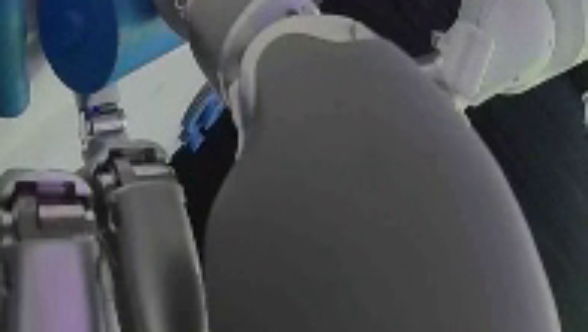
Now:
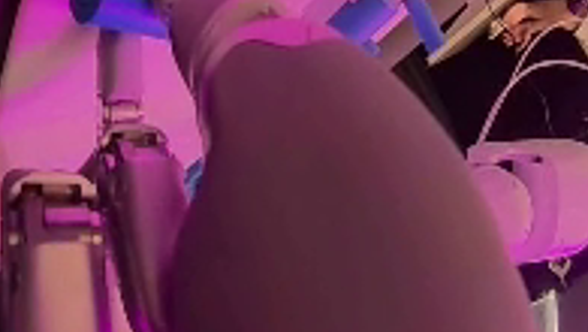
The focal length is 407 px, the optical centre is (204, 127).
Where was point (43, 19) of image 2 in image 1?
out of view
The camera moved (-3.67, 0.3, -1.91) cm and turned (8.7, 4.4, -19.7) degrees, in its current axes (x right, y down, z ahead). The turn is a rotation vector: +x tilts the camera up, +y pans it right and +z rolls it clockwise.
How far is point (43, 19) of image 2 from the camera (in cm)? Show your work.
Match in image 1: out of view, so can't triangulate
Estimated depth ≈ 11.1 cm
